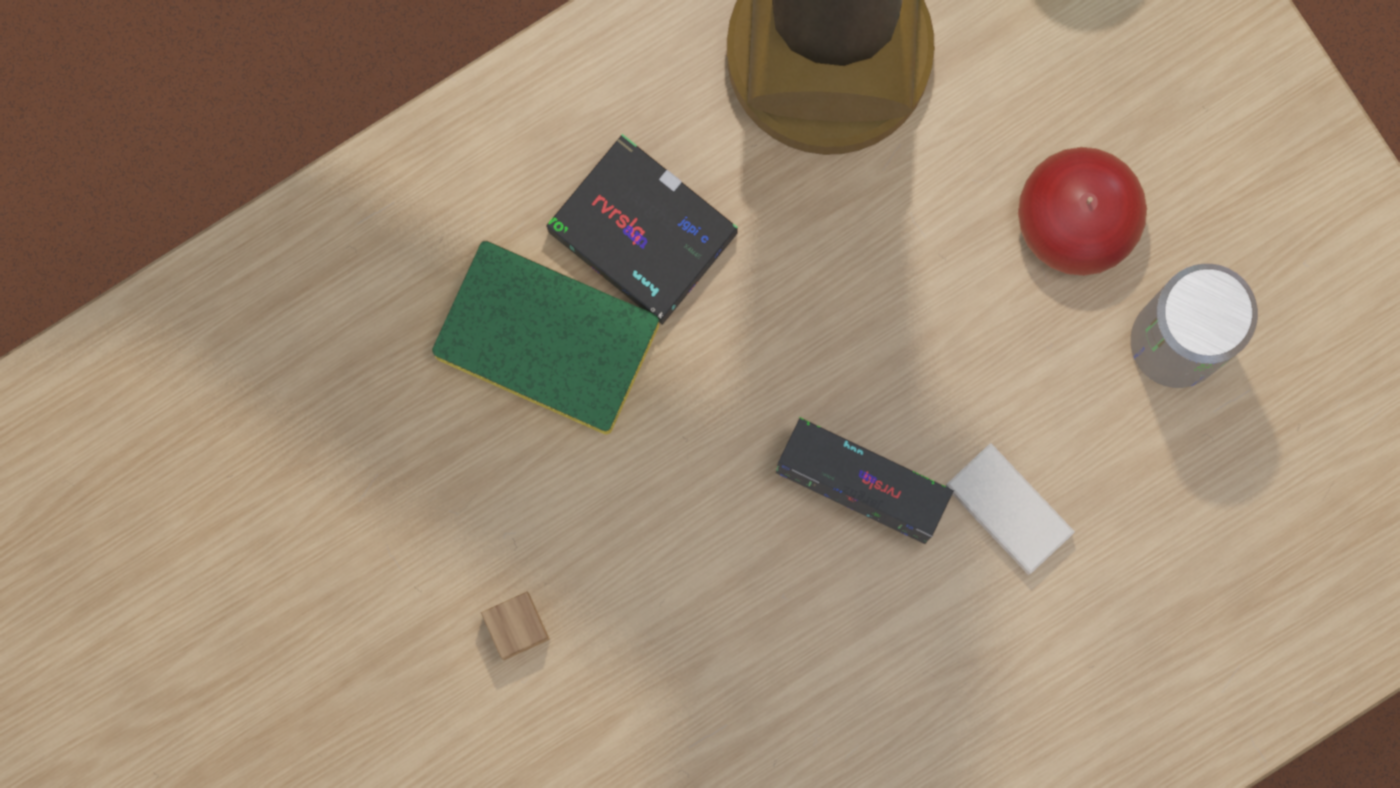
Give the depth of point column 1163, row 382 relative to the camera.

2.06 m

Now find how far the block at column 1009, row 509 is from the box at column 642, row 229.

0.26 m

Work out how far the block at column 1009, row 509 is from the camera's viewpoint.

2.05 m

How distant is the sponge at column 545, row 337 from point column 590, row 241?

0.06 m

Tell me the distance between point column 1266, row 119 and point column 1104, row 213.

0.13 m

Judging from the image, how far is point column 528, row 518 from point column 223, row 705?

0.20 m

